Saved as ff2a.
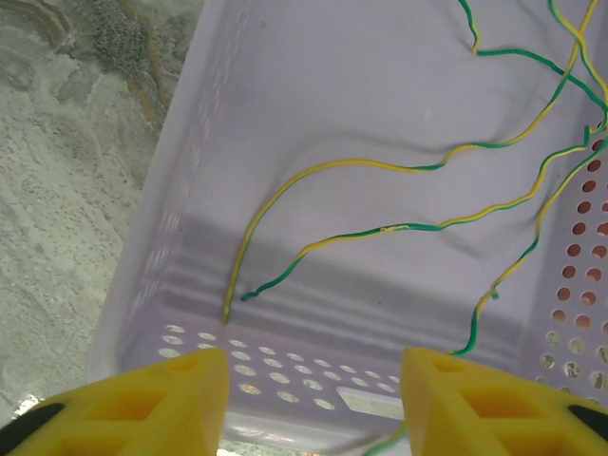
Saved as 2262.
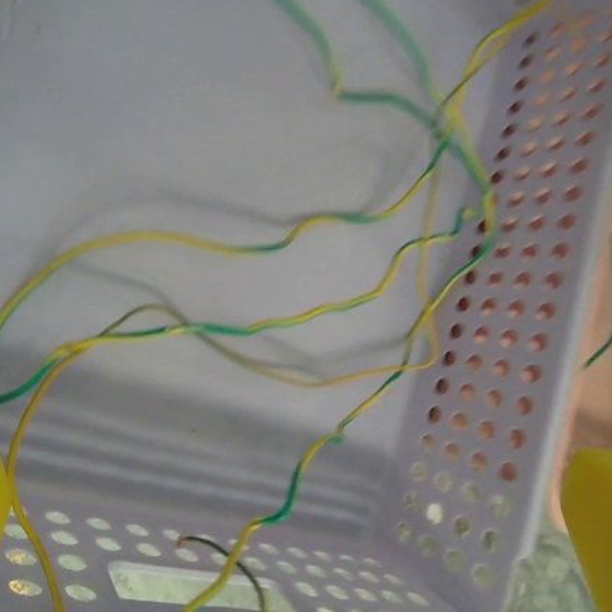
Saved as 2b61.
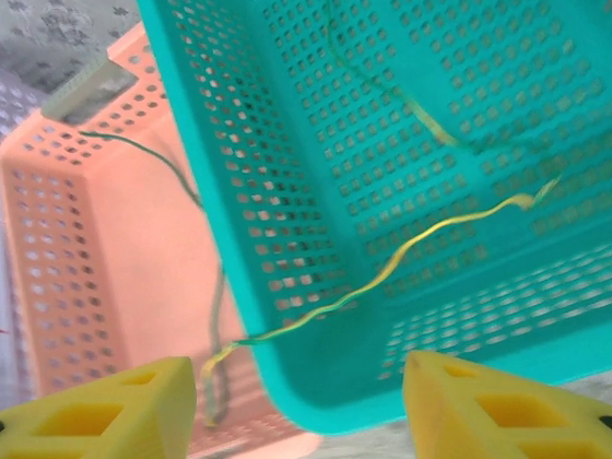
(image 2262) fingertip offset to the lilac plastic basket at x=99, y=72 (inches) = left by 2.9 / up by 1.9 / forward by 6.3
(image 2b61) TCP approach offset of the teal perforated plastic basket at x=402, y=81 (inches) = 9.3
